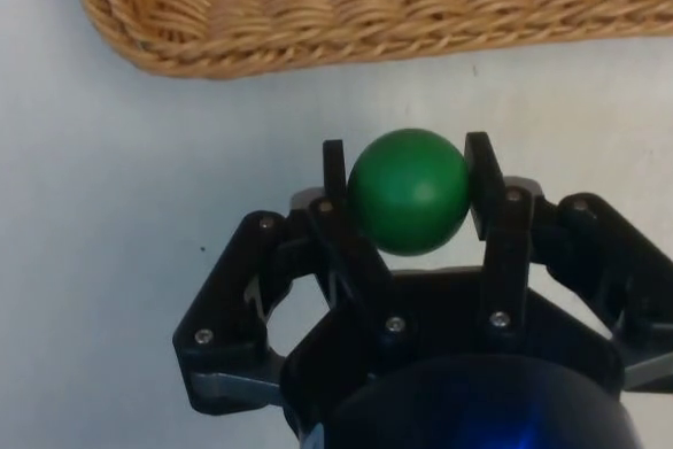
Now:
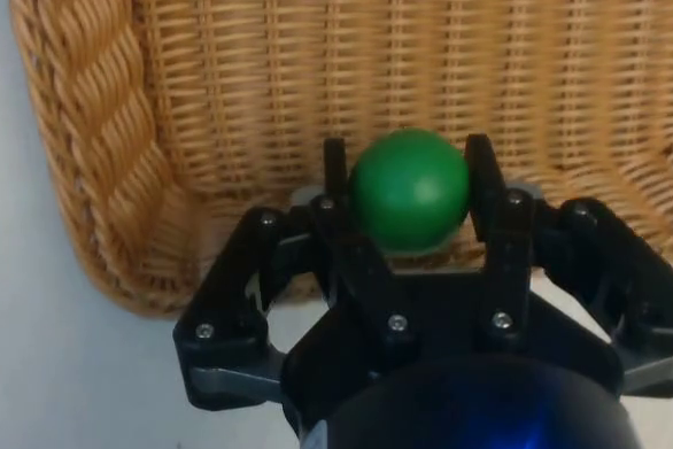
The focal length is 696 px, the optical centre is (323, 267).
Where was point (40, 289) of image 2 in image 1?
[58, 75]
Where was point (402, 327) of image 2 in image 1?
moved
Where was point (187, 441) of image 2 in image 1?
[209, 246]
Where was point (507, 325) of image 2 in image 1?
moved
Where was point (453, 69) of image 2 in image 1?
out of view
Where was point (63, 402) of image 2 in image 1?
[87, 198]
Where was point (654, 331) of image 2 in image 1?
moved
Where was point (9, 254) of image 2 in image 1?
[26, 34]
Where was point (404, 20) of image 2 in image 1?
out of view
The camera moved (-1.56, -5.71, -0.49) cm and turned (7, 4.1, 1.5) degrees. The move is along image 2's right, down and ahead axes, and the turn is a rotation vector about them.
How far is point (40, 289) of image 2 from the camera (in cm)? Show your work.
In image 1: (58, 75)
Lens distortion: small
With the camera's turn undone = (58, 75) rotated by (-7, -4.1, -1.5) degrees = (3, 167)
Disparity in y = 167 − 289 = -122 px
Pixels from centre = 167 − 267 = -100 px
Depth = (focal length × move down − pixels from centre × move ahead) ÷ disparity = (696 × (-5.71) − (-100) × (-0.49)) ÷ (-122) = (-3974.16 − 49) ÷ (-122) = -4023.16 ÷ (-122) = 33.0 cm
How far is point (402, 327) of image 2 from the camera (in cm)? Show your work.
In image 1: it moved, so can't triangulate
Depth by eye ≈ 13.3 cm
